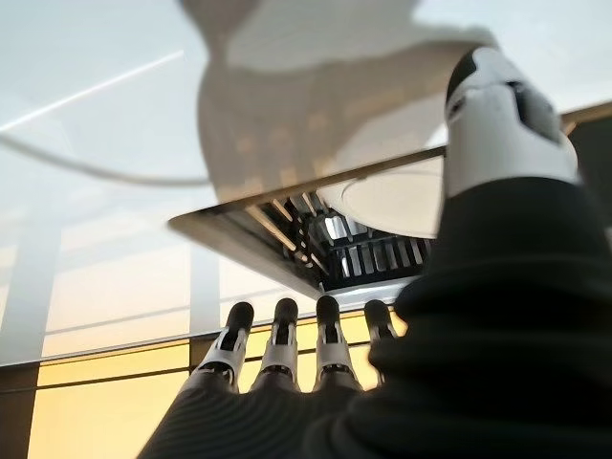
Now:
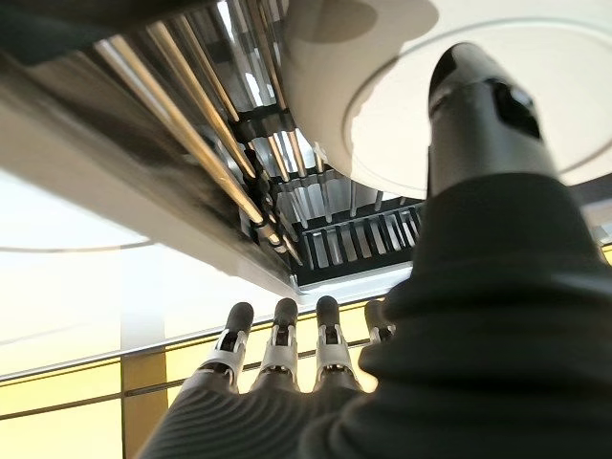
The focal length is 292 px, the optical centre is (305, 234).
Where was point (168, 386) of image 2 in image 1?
hidden
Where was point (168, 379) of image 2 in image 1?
hidden
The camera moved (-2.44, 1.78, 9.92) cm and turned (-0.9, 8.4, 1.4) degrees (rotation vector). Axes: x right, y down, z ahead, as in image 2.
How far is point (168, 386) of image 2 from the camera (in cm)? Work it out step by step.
In image 1: hidden, so can't triangulate
Estimated depth ≈ 47.7 cm
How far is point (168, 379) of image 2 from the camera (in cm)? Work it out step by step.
In image 1: hidden, so can't triangulate
Estimated depth ≈ 48.0 cm
